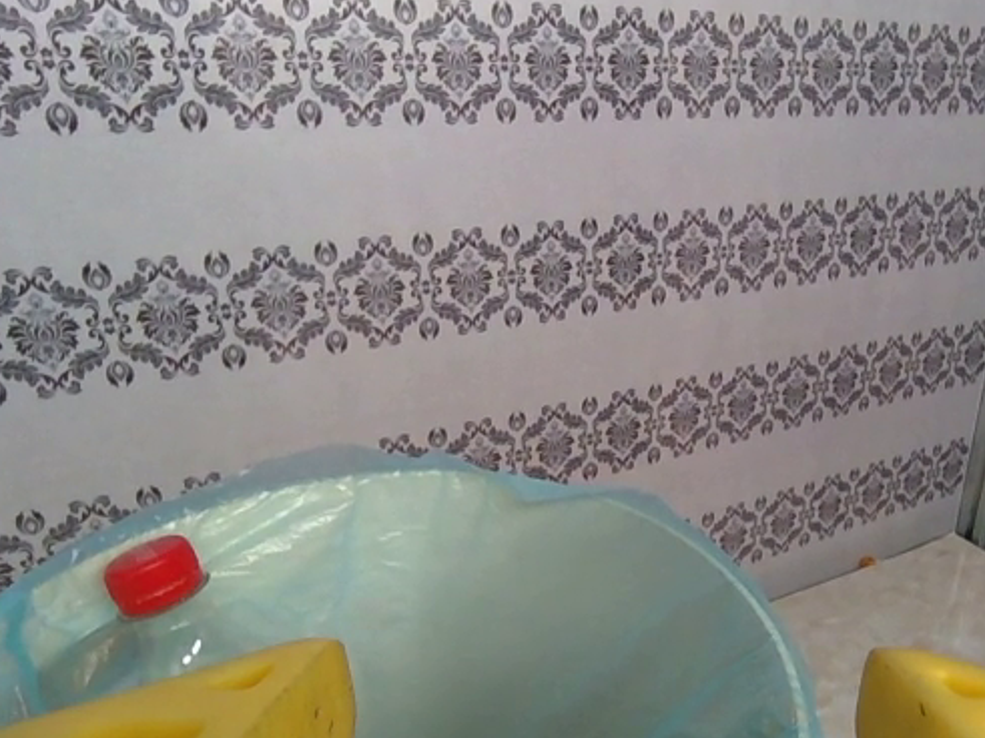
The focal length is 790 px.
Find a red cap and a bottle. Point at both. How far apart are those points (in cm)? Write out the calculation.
Red cap: pixel (155, 574), depth ≈ 28.2 cm
Bottle: pixel (163, 634), depth ≈ 29.7 cm
Difference across the image ≈ 2.7 cm
Depth difference = 29.7 − 28.2 = 1.5 cm
Total distance = √(difference across the image² + depth difference²) = √(2.7² + 1.5²) = 3.1 cm
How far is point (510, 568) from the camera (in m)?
0.35
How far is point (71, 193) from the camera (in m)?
0.40
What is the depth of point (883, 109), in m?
0.65
